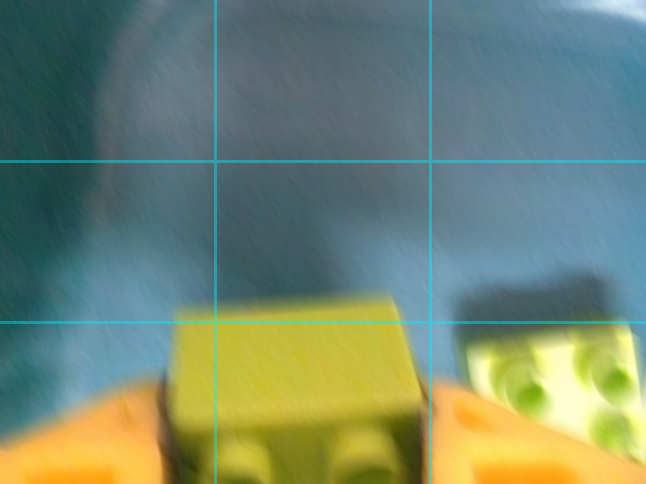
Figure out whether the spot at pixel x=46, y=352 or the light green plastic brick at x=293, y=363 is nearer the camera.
The light green plastic brick at x=293, y=363, it seems.
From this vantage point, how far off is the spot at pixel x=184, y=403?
The spot at pixel x=184, y=403 sits about 85 mm away.
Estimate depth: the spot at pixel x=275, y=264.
Depth: 129 mm.
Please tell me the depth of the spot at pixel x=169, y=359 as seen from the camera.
Depth: 129 mm.
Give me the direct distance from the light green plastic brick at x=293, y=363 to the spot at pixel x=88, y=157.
Somewhere around 60 mm.
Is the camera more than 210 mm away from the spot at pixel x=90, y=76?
no
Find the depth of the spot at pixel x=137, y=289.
The depth is 127 mm.
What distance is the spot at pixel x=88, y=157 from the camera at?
119 mm, roughly.
